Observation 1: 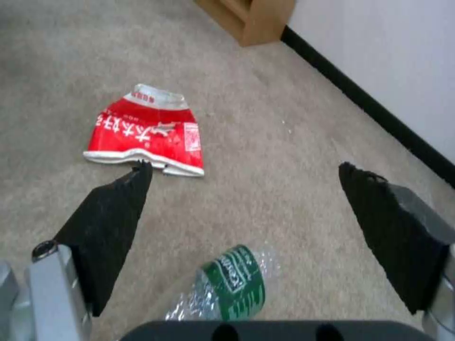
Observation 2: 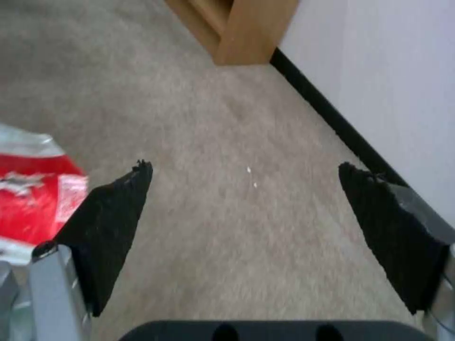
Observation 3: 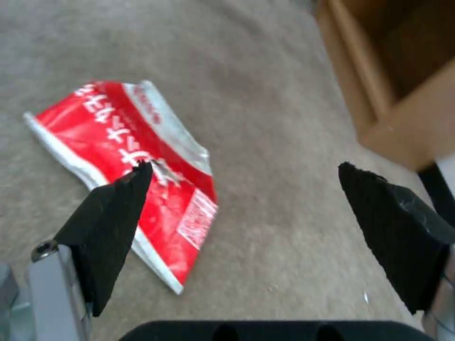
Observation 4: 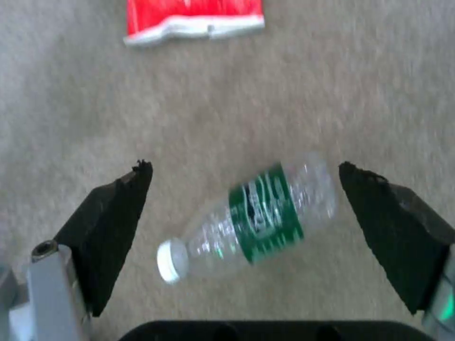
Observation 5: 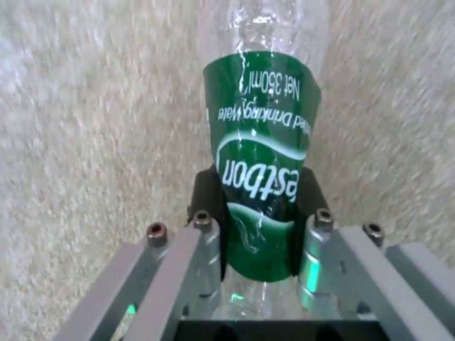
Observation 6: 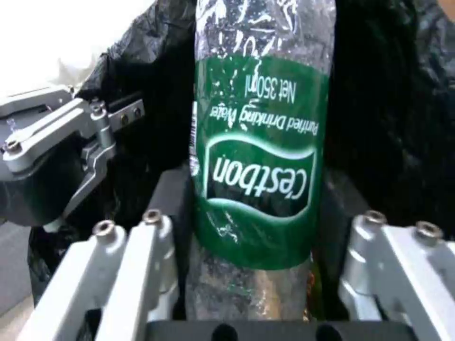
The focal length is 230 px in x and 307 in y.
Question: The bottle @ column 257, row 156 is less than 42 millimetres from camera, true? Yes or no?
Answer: No.

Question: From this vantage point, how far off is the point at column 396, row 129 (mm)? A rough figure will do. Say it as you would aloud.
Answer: One hundred thirty-nine millimetres.

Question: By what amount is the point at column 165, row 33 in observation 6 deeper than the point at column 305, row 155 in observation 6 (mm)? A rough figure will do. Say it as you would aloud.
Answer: Seventy-five millimetres.

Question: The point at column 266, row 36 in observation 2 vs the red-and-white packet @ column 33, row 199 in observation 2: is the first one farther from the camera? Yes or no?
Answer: Yes.

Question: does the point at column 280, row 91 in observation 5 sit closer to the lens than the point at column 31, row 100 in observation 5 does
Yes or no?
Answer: Yes.

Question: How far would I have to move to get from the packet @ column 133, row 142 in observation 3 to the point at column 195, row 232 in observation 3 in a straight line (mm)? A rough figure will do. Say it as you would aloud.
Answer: Eighty-four millimetres.

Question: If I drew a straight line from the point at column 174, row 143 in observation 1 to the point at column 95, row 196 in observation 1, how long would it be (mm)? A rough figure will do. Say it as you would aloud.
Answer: Two hundred seventy-six millimetres.

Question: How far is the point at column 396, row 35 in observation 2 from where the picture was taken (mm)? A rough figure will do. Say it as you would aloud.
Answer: Six hundred twenty-five millimetres.

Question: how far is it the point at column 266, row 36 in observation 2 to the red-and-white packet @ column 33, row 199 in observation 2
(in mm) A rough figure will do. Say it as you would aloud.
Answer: Six hundred eighty-seven millimetres.

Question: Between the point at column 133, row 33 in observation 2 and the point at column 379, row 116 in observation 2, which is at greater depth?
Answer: The point at column 379, row 116 in observation 2.

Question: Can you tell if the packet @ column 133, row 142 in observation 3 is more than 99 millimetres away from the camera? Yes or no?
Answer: Yes.

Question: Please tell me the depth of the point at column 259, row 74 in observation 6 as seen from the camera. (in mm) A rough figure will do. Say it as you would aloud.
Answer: Eighty millimetres.

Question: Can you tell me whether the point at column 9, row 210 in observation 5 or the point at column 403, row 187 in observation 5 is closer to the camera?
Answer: The point at column 403, row 187 in observation 5.

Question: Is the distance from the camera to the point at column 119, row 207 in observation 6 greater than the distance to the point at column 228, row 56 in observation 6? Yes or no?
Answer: Yes.

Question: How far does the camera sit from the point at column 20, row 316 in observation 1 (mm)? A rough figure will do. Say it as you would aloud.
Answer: Sixty-six millimetres.

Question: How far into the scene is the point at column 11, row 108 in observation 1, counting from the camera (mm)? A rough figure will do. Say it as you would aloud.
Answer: Three hundred four millimetres.

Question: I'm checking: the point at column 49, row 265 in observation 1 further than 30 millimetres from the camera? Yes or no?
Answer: Yes.

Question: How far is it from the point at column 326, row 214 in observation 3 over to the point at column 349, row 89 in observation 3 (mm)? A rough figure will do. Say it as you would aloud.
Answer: Three hundred fifty-one millimetres.

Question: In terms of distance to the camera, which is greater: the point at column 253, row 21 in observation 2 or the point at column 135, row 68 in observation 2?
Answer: The point at column 253, row 21 in observation 2.

